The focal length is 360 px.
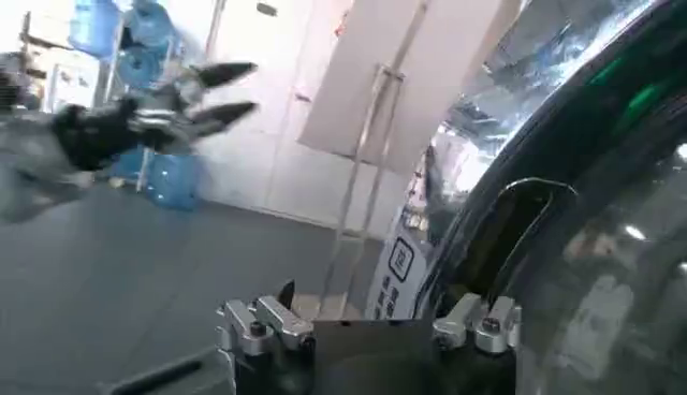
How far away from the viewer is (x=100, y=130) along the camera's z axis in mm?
398
